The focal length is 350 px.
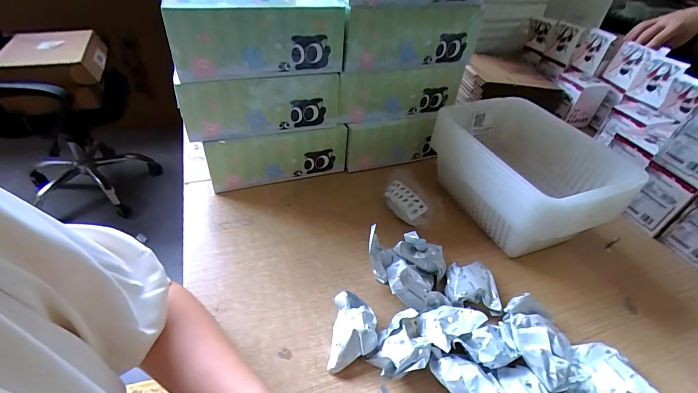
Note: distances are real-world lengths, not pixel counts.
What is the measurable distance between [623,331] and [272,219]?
0.523m

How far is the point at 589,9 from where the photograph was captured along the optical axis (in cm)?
111.9

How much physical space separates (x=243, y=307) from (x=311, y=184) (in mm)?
280

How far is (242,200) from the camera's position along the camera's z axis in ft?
1.981

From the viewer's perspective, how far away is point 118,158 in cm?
195.7

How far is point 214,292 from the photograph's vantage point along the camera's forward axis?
1.507 feet

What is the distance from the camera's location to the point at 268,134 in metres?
0.593

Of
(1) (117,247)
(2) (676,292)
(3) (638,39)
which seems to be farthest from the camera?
(3) (638,39)

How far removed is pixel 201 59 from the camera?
501 mm

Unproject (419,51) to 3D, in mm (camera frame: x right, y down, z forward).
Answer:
(117, -242, 577)

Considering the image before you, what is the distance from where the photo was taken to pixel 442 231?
0.554 meters

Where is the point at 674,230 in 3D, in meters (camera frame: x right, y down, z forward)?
(0.543, 0.057, 0.578)

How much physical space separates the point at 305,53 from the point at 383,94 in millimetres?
154

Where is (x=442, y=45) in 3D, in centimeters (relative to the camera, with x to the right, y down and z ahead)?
(15.8, -25.3, 58.3)

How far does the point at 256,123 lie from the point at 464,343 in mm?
442

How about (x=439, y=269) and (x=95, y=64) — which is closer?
(x=439, y=269)

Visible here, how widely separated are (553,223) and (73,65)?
1.667 metres

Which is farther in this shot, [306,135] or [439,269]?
[306,135]

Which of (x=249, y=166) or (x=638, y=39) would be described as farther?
(x=638, y=39)

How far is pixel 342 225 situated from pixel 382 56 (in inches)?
11.20

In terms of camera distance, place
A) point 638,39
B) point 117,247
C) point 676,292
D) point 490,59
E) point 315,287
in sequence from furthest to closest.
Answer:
1. point 490,59
2. point 638,39
3. point 676,292
4. point 315,287
5. point 117,247

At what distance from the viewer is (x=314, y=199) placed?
617 mm

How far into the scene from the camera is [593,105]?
86.8 centimetres
